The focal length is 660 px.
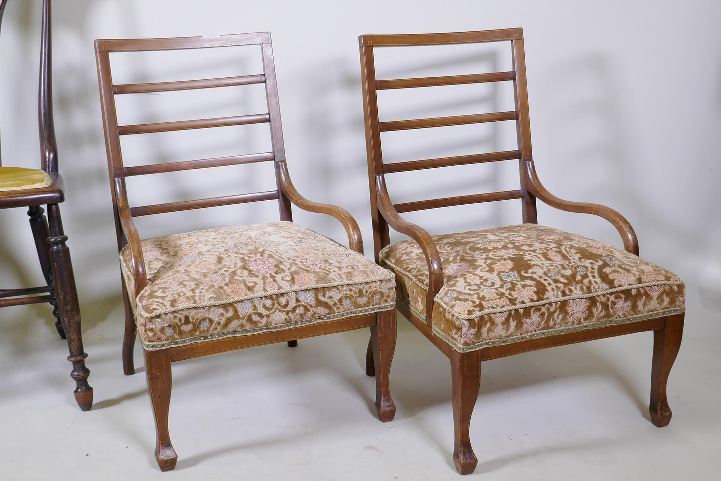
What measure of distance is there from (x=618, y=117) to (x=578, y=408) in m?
1.43

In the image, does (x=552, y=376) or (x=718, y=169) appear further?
(x=718, y=169)

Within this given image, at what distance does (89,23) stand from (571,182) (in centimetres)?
195

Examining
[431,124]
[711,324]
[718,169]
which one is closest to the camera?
[431,124]

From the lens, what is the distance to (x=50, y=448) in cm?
169

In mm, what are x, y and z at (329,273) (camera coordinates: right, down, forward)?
(-74, 79, 1573)

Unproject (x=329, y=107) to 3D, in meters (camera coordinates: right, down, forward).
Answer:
(-0.12, -0.50, 2.47)

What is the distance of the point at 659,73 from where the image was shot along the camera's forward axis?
274 cm

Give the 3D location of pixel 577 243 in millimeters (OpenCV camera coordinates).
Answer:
(560, 7, 1697)

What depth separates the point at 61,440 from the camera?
1722mm

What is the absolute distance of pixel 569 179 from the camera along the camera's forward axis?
2758 millimetres

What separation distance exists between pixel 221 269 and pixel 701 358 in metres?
1.55

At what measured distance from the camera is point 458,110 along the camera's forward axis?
2.54m

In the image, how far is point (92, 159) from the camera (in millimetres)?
2359

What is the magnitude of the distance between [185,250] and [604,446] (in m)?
1.17

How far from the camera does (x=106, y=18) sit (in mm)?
2230

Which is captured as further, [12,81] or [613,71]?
[613,71]

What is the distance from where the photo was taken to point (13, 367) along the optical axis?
2170 mm

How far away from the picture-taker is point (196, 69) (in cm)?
233

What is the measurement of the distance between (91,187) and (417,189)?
4.03 feet

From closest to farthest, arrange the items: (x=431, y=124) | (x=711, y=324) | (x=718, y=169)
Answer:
(x=431, y=124), (x=711, y=324), (x=718, y=169)

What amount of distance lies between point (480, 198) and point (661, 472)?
3.04ft
